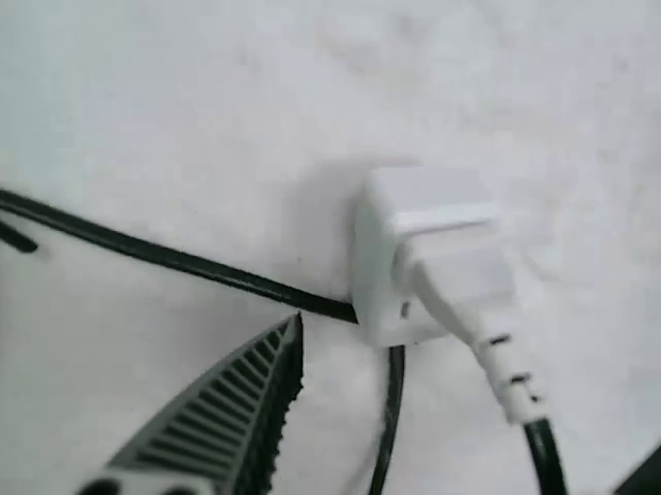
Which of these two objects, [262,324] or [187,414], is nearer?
[187,414]

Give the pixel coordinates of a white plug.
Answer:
[465, 293]

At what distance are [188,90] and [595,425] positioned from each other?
213 millimetres

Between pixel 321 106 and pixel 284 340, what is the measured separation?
0.205ft

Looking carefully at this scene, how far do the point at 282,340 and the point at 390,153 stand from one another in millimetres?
62

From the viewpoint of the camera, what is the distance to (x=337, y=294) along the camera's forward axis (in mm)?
156

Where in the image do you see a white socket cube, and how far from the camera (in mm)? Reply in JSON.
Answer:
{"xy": [376, 263], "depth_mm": 125}

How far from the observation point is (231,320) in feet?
0.499

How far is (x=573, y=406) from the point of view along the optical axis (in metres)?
0.199

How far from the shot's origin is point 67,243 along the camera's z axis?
0.439ft

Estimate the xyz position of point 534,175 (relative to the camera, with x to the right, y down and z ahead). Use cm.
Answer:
(6.6, -2.0, 14.4)

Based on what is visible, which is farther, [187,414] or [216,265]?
[216,265]

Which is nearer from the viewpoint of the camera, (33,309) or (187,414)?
(187,414)

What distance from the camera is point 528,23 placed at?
0.122 metres

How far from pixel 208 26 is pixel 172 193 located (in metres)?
0.045

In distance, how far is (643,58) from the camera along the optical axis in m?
0.126

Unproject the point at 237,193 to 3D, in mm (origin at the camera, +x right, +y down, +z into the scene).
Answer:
(-24, -14, 134)

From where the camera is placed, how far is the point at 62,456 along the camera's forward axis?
17.2 cm

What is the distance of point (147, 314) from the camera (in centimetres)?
14.6
